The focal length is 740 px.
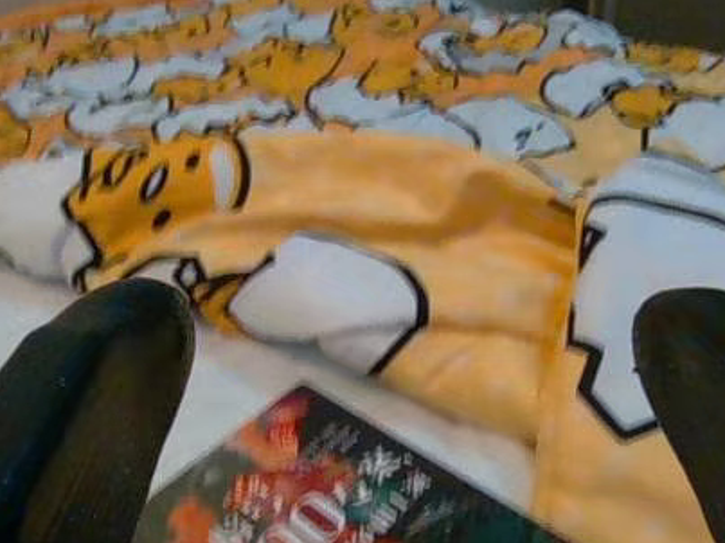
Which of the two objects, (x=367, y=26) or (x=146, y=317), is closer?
(x=146, y=317)

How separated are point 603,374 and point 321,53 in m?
0.623

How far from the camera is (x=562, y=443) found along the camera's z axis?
0.983 ft

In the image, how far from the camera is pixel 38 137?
26.96 inches

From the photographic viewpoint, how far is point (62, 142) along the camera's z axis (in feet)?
2.192

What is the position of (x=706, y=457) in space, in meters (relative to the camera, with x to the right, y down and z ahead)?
(0.042, 0.023, 0.090)

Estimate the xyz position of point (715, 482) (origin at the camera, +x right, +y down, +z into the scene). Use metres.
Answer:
(0.042, 0.025, 0.089)

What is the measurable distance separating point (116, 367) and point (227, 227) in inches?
14.04

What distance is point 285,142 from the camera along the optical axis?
1.523 ft

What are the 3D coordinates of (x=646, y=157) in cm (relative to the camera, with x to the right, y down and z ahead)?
(14.4, -5.8, 37.0)

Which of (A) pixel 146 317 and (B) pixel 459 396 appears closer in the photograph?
(A) pixel 146 317

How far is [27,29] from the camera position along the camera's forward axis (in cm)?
98.9

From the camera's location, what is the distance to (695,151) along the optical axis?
1.794ft

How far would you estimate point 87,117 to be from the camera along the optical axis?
0.720 meters

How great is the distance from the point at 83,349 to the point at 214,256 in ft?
1.136

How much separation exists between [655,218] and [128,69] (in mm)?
682

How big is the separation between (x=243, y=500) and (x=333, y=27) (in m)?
0.714

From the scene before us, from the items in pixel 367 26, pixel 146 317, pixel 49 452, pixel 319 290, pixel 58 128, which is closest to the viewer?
pixel 49 452

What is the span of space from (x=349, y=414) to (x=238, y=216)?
5.80 inches

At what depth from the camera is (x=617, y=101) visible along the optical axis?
2.094 ft

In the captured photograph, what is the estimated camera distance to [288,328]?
38.2 cm

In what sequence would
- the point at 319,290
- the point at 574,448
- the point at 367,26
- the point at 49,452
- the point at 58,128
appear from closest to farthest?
1. the point at 49,452
2. the point at 574,448
3. the point at 319,290
4. the point at 58,128
5. the point at 367,26

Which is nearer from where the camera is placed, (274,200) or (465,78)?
(274,200)
